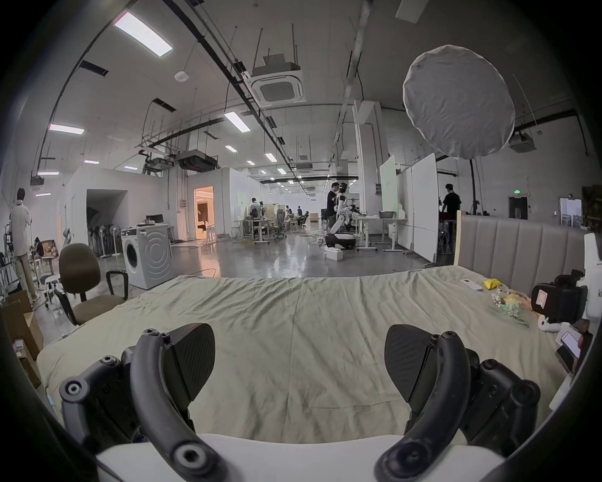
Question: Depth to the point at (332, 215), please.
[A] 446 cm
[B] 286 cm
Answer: [A] 446 cm

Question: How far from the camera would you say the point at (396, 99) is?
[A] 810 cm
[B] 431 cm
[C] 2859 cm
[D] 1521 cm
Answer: [B] 431 cm

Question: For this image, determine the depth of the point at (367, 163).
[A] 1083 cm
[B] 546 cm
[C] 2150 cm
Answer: [B] 546 cm

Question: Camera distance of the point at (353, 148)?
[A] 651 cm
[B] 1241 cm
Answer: [A] 651 cm

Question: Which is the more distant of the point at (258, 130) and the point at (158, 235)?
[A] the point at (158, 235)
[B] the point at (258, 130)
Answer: [B] the point at (258, 130)

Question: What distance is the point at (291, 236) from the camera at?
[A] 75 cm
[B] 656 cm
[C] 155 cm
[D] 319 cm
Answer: [B] 656 cm

